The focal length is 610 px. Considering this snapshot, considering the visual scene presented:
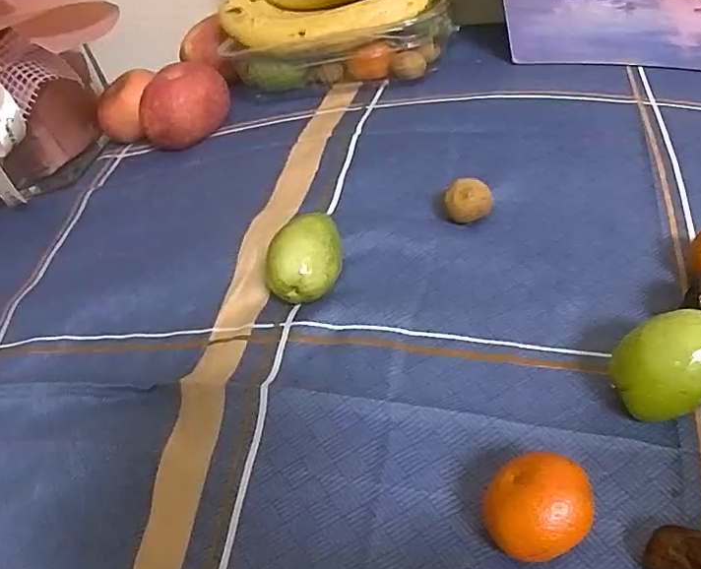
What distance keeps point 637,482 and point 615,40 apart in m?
0.36

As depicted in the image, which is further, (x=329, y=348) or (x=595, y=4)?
(x=595, y=4)

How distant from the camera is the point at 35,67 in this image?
0.42 m

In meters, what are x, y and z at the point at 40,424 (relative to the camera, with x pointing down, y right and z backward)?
(0.070, -0.177, -0.305)

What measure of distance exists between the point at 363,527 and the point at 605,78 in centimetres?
37.0

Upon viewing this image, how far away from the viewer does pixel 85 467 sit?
27.4 cm

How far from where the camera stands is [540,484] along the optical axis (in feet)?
0.59

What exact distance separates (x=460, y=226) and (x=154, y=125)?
280mm

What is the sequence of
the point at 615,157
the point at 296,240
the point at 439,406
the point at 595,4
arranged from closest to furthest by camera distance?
1. the point at 439,406
2. the point at 296,240
3. the point at 615,157
4. the point at 595,4

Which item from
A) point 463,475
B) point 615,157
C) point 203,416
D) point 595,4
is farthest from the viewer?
point 595,4

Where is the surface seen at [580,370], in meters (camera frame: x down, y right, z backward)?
(0.033, 0.097, -0.242)

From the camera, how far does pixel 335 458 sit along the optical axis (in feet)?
0.79

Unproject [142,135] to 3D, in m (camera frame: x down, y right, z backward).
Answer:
(-0.143, -0.183, -0.515)

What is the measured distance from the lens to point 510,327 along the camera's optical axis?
266 millimetres

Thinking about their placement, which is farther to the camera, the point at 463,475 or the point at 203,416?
the point at 203,416

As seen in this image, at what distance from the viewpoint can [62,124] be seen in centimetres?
50.2

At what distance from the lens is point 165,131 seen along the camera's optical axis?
0.47 meters

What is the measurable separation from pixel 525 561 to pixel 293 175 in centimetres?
29.1

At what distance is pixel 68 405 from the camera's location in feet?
1.01

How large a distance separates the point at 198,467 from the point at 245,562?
2.15 inches

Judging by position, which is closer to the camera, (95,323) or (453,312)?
(453,312)

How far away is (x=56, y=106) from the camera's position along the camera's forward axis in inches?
19.10

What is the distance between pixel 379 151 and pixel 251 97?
18.3 centimetres
